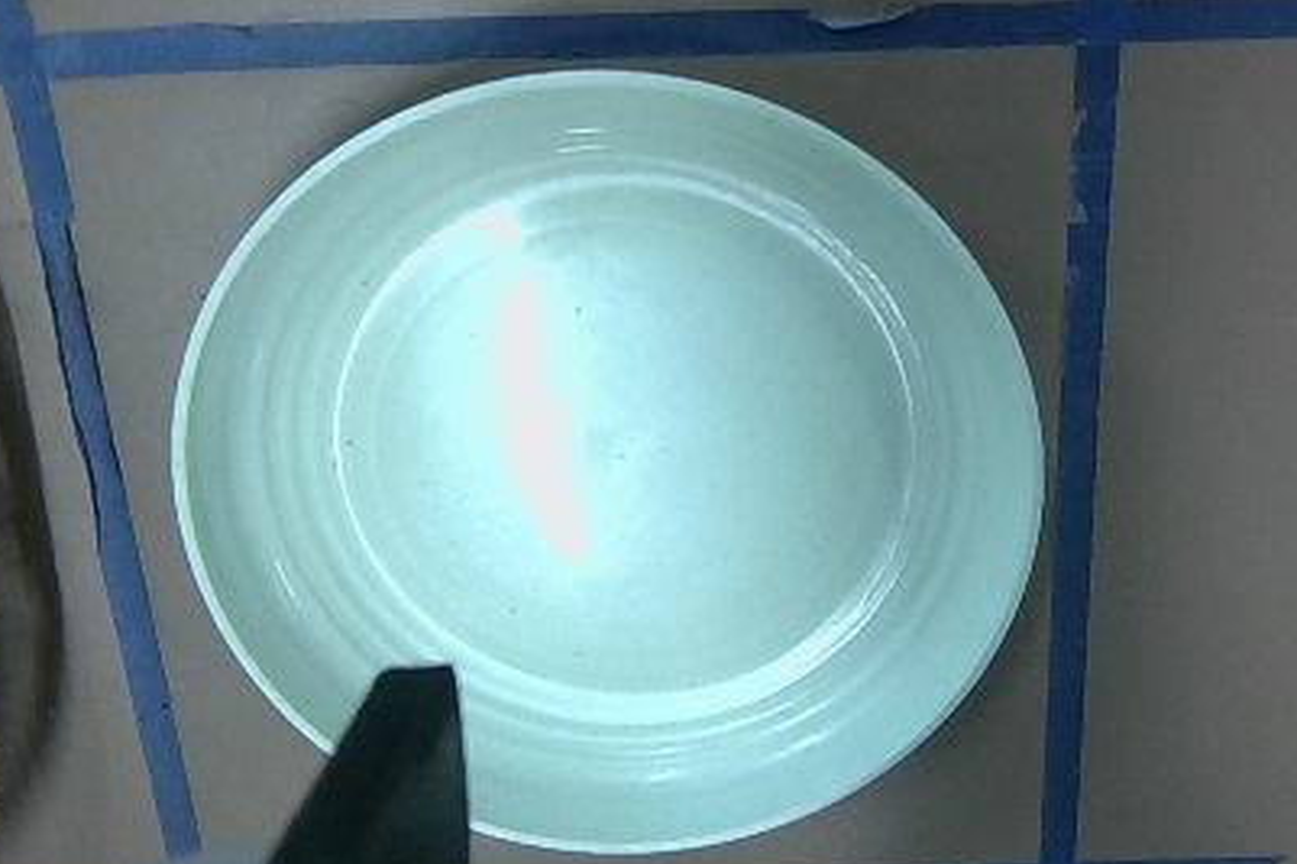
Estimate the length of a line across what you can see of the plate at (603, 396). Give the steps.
True size ~ 19.5 cm
Opposite edges: (232, 255), (987, 656)
Size in the image = sqrt((987 - 232)**2 + (656 - 255)**2) = 855 px
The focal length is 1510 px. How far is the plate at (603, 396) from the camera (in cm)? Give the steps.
Distance from the camera = focal length * true size / size in the image = 1510 * 19.5 / 855 = 34.4 cm
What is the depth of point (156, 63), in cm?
33.1
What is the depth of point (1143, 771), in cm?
40.6
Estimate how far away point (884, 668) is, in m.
0.38
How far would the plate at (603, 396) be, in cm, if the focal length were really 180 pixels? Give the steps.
Distance from the camera = focal length * true size / size in the image = 180 * 19.5 / 855 = 4.1 cm
